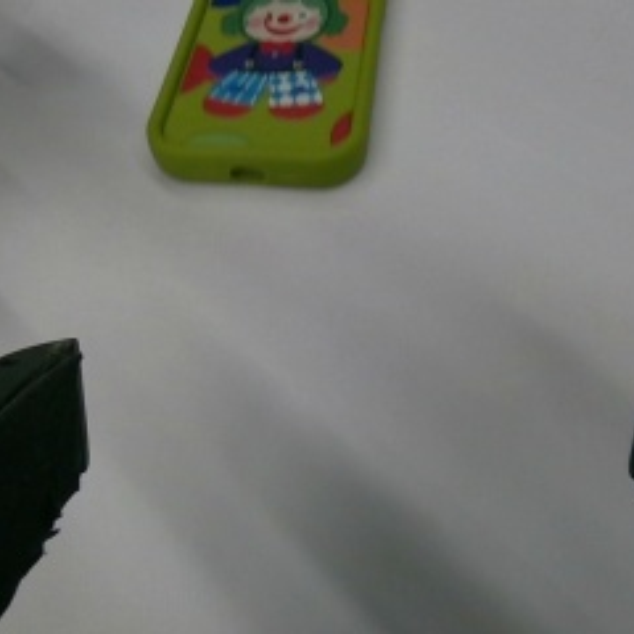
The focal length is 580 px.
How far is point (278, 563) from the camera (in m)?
0.143
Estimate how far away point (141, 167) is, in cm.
21.0
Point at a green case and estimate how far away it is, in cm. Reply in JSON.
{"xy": [260, 120], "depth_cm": 19.7}
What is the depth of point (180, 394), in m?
0.167
